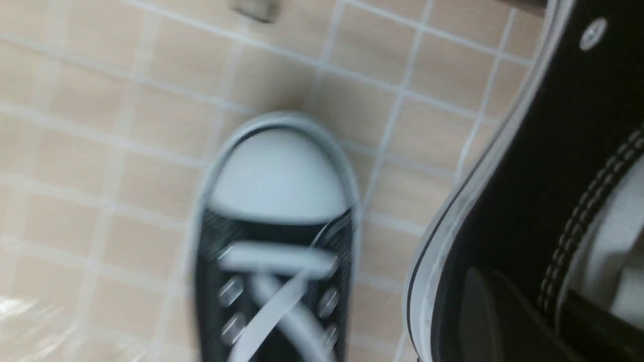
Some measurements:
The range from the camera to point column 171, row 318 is 28.4cm.
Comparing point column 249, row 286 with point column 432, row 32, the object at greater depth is point column 432, row 32.
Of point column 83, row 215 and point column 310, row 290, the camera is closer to point column 310, row 290.
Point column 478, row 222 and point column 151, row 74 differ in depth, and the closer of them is point column 478, row 222.
